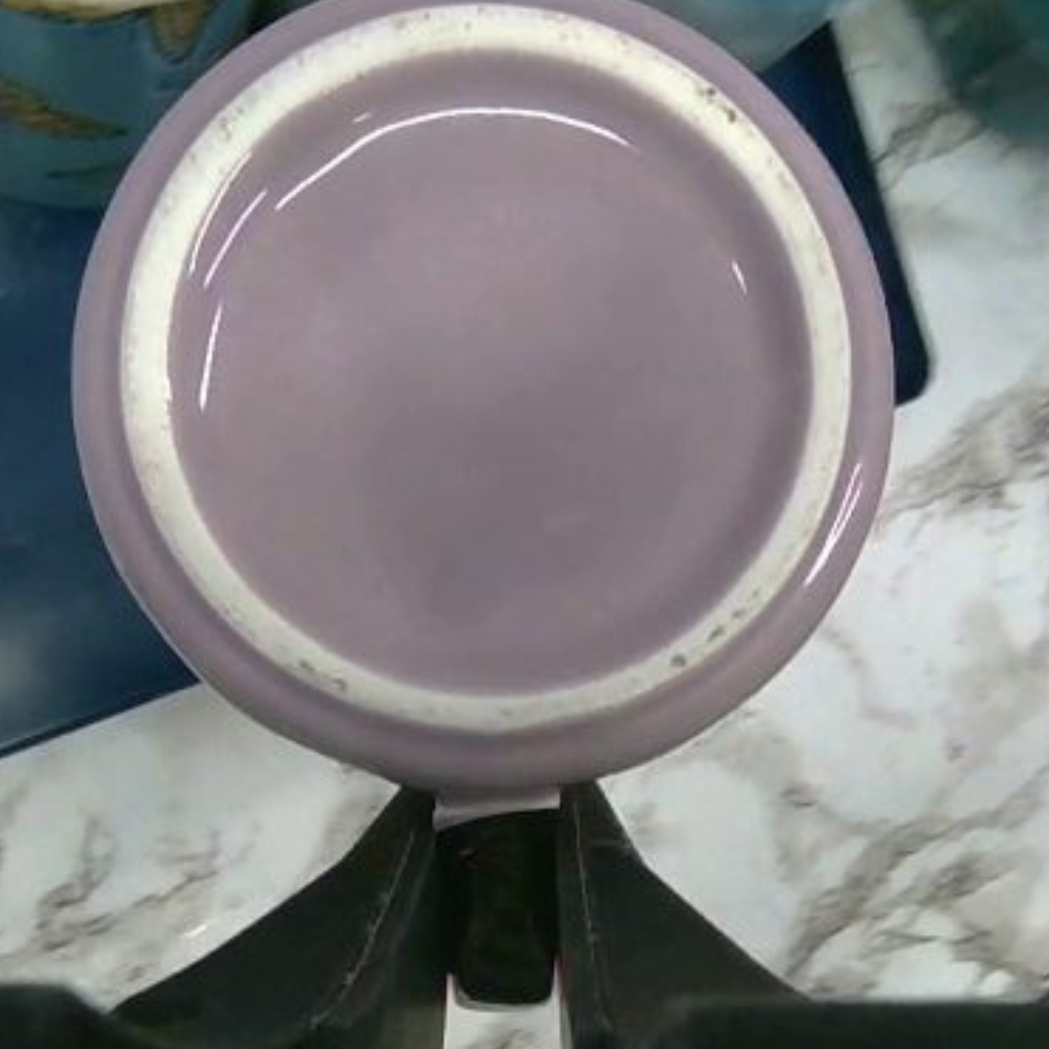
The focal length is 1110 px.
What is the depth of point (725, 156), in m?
0.107
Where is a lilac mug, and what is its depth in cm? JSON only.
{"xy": [484, 346], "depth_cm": 10.9}
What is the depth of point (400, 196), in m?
0.107
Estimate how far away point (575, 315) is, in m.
0.109
